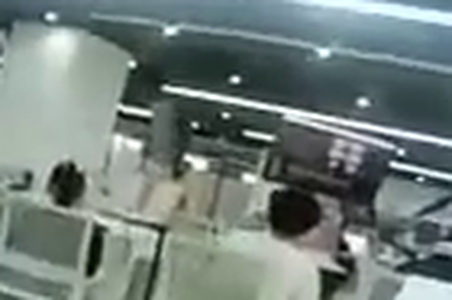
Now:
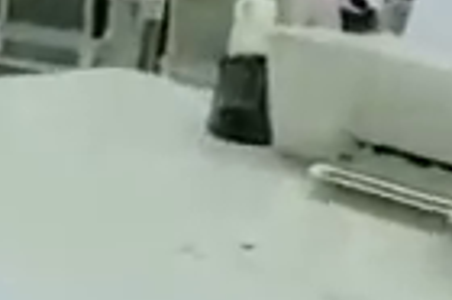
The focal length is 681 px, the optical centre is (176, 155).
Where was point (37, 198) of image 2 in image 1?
out of view
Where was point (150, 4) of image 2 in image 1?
[141, 243]
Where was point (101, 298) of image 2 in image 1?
out of view
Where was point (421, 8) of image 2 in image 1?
out of view
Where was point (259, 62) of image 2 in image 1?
out of view
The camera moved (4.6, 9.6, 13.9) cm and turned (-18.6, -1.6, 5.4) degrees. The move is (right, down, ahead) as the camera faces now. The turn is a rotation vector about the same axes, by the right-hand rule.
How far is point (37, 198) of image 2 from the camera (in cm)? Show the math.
Match in image 1: out of view, so can't triangulate
Depth by eye ≈ 51.7 cm
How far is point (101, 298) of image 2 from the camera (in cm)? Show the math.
Match in image 1: out of view, so can't triangulate
Depth by eye ≈ 38.2 cm
